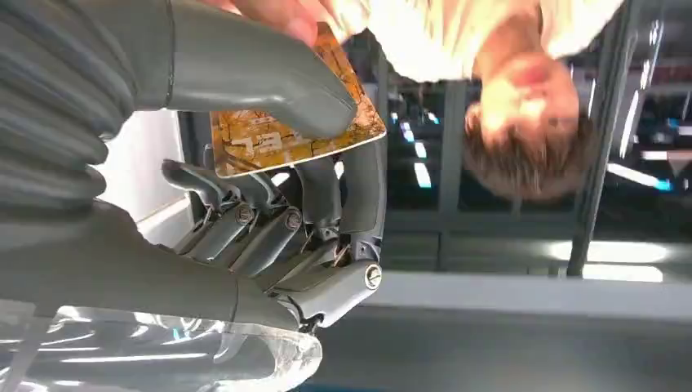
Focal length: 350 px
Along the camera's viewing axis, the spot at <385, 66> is 10 feet out.
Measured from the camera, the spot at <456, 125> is 10 feet away.
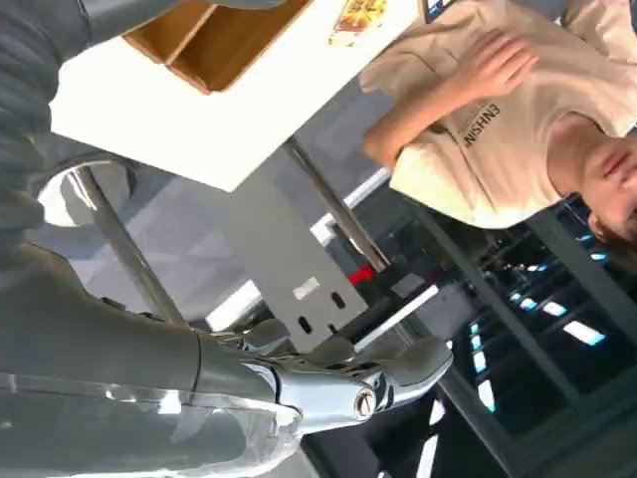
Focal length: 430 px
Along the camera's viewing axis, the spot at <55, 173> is 5 feet out.
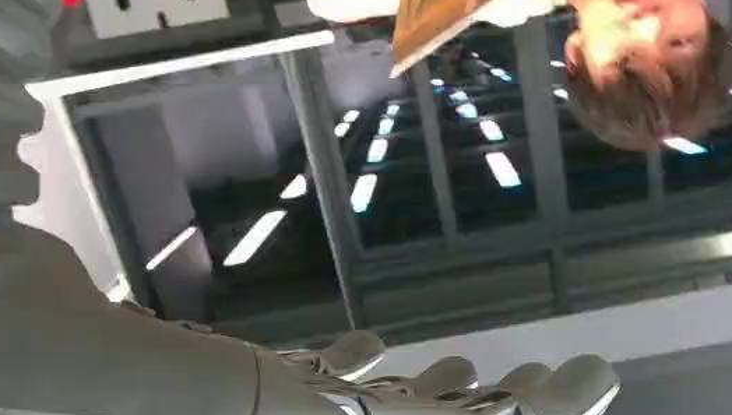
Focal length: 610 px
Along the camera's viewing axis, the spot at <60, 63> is 3 feet out.
